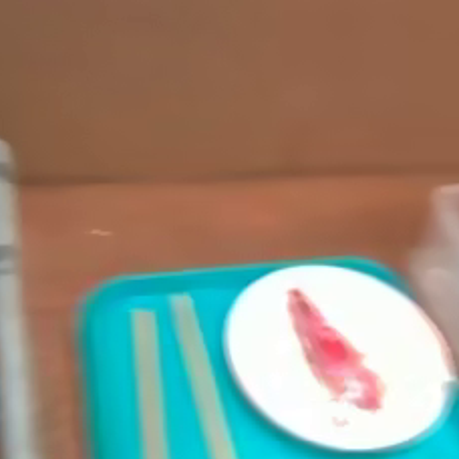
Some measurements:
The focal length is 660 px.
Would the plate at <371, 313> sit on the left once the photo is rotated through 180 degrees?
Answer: yes
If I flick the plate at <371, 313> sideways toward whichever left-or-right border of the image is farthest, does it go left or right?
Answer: left
